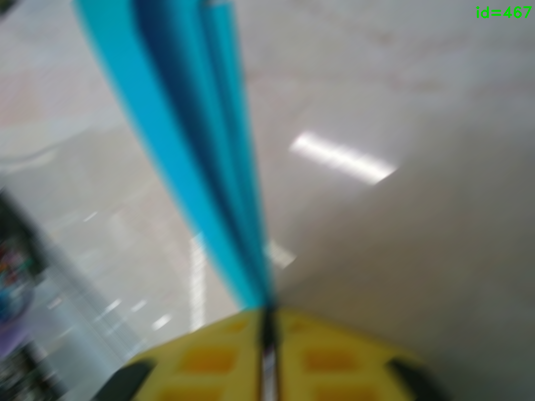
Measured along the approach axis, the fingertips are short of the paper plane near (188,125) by 1.4 cm.
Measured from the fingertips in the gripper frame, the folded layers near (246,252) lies 0.6 cm left, 2.2 cm up and 0.4 cm forward.
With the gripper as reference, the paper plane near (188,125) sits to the left.
